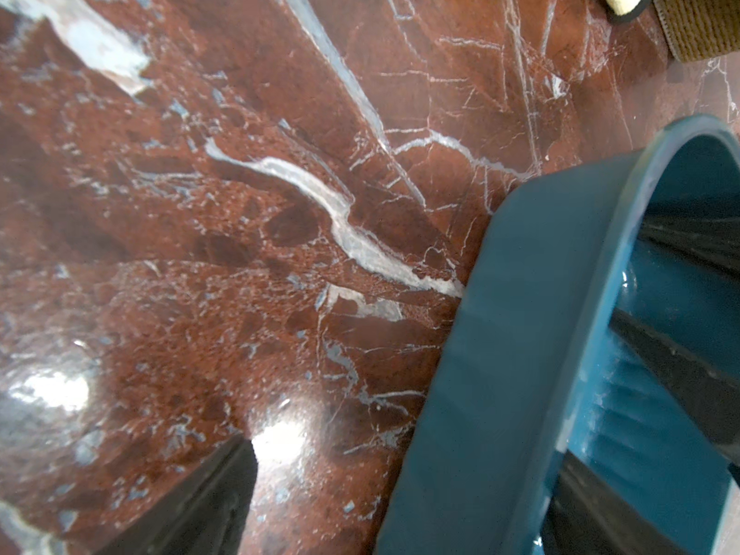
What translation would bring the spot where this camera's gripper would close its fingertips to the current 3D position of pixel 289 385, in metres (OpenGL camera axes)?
(-0.034, 0.015, -0.016)

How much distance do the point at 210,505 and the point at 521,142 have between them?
171 millimetres

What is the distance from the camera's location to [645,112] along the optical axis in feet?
0.612

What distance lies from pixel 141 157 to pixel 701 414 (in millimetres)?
192

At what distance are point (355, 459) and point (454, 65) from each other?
154 mm

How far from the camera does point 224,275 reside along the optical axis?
3.86 inches

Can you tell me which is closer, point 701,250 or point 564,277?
point 564,277

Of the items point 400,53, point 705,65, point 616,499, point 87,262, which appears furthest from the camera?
point 705,65

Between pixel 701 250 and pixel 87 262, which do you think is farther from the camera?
pixel 701 250

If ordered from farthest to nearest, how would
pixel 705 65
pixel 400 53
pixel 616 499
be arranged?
pixel 705 65 → pixel 400 53 → pixel 616 499

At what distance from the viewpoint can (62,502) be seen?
0.089 metres

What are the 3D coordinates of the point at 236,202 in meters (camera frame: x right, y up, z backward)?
(-0.040, 0.021, -0.097)

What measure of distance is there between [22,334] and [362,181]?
0.325ft

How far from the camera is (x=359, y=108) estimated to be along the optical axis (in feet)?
0.359

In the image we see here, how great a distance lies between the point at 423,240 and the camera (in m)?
0.127

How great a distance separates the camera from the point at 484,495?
0.282ft

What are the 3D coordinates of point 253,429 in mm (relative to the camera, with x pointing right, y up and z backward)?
(-39, -48, -107)

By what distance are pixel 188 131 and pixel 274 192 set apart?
1.03 inches

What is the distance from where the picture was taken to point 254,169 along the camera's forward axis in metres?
0.098

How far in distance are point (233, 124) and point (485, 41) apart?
108mm

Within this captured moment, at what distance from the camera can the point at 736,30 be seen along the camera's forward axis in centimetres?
16.0

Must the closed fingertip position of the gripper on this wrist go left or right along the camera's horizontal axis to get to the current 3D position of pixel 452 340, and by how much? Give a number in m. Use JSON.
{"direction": "right", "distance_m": 0.027}

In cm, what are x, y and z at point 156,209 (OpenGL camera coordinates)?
(-5.8, 1.8, -8.9)

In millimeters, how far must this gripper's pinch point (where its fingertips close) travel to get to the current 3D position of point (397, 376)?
37

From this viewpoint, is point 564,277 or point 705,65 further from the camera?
point 705,65

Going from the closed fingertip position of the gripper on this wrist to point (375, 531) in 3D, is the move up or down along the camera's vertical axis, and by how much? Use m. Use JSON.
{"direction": "down", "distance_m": 0.052}

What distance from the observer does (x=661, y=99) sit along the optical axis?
0.193m
